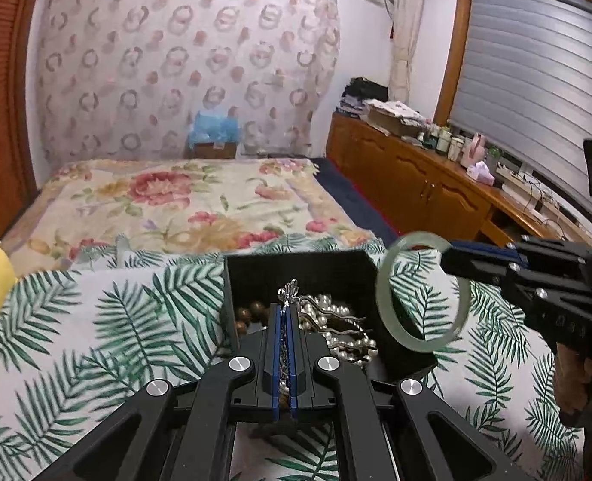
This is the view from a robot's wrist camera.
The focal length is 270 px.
Could you check if the spot at pixel (279, 311) is closer to the camera than 0.05 metres?
Answer:
no
In the actual world, the spot at pixel (323, 44) is how far from the spot at pixel (115, 89)? Report lengths in m.
Answer:
1.58
Give the depth of the spot at pixel (318, 19) relative to the camera. Report lengths in m.
Answer:
1.51
